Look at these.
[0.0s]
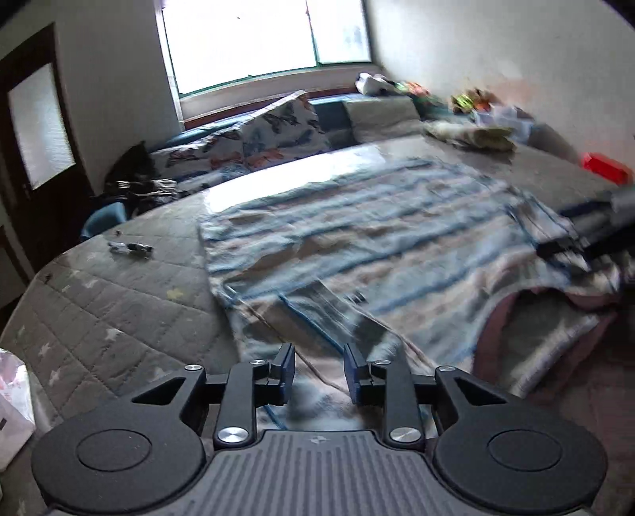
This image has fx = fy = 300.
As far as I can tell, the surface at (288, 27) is 2139 millimeters from the camera.
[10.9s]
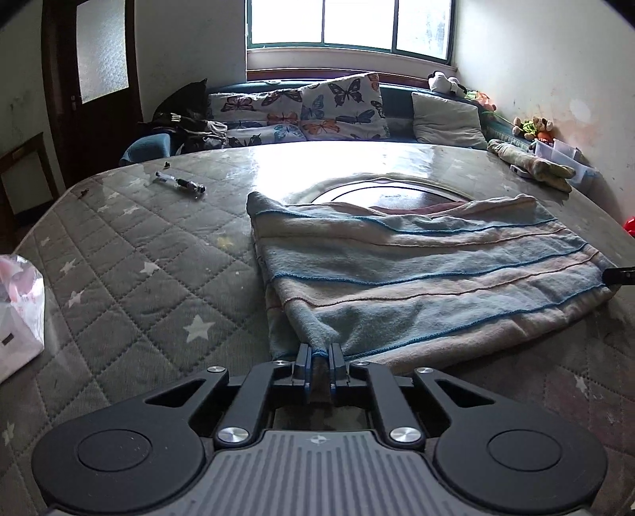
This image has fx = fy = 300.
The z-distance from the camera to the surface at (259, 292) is 234 millimeters.
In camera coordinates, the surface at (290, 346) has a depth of 173 millimeters.
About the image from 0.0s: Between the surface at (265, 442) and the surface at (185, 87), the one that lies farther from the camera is the surface at (185, 87).
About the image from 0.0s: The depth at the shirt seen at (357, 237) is 305 millimeters.
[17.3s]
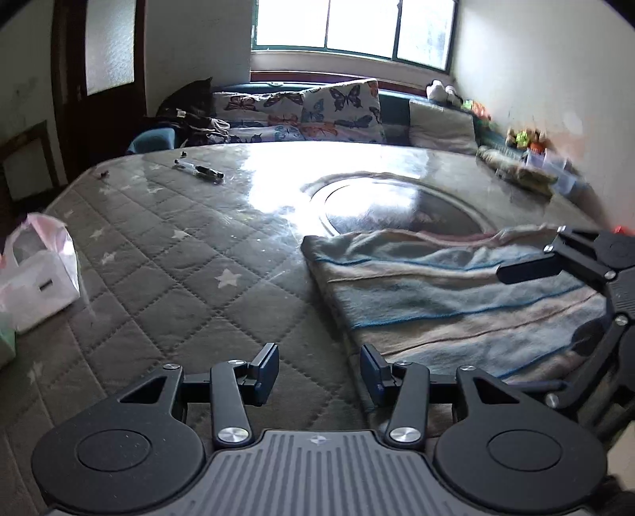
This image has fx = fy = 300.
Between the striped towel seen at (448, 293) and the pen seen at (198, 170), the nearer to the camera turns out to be the striped towel.
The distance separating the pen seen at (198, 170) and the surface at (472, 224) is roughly 445 millimeters.
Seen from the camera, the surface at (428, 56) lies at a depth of 2375 millimeters.
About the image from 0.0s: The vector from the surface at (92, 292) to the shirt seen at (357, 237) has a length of 351 millimeters.
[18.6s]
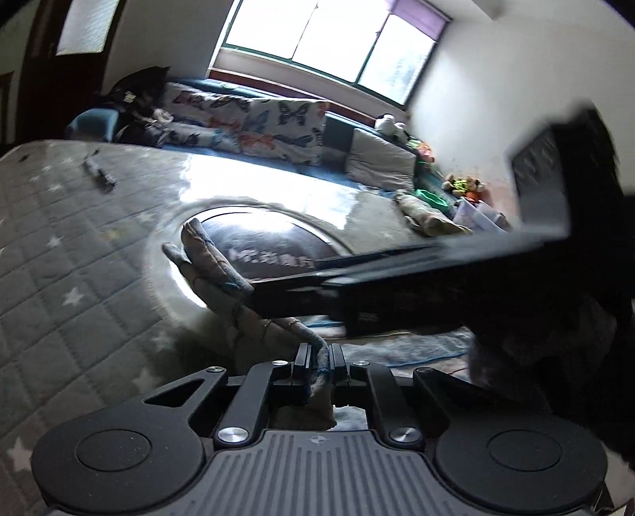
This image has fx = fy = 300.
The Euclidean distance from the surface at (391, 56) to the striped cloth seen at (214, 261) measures 3413 millimeters.
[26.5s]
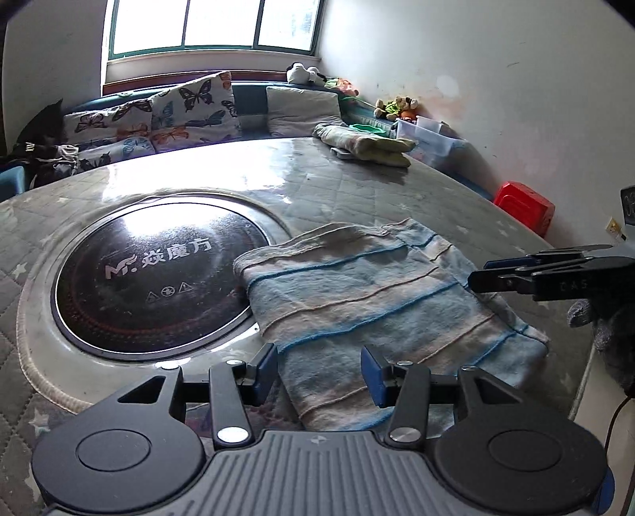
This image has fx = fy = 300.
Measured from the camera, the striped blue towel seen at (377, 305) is 213 millimeters away.
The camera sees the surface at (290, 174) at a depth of 456 millimeters.
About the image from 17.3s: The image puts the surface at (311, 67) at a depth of 2209 millimeters.
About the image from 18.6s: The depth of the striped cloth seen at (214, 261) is 188 millimeters.
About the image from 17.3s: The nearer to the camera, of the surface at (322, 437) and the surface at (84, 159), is the surface at (322, 437).
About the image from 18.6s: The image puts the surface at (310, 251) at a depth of 438 millimeters.
